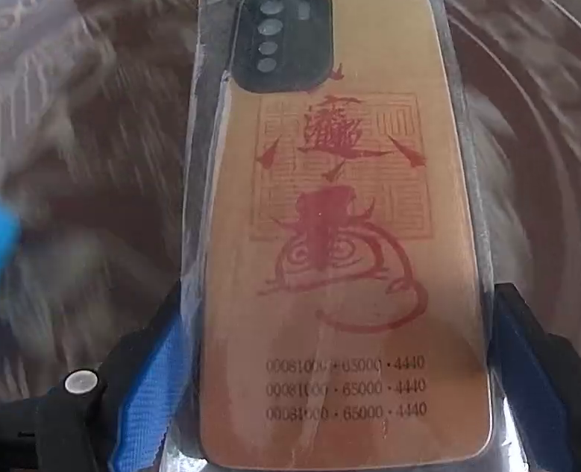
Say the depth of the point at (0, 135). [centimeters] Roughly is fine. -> 17 centimeters.
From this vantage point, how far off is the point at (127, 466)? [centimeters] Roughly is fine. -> 7 centimeters.
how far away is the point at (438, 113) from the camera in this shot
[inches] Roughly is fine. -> 5 inches.
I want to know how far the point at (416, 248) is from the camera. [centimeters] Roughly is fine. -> 12 centimeters.
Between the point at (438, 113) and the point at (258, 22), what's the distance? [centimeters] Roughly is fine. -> 7 centimeters.
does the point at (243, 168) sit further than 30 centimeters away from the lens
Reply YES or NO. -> NO.
